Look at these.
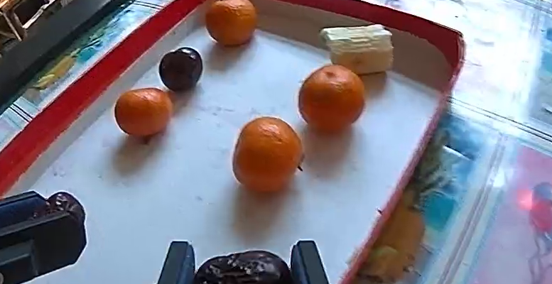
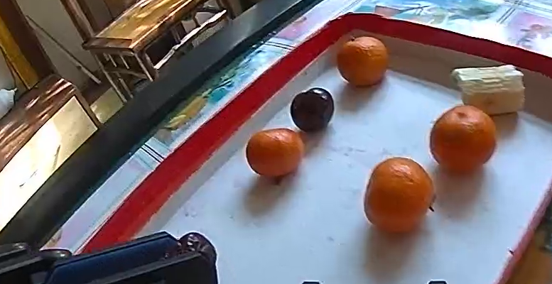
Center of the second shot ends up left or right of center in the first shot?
left
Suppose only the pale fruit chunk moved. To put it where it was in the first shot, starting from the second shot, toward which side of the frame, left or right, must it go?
left
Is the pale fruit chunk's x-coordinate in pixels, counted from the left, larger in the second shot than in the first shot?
yes
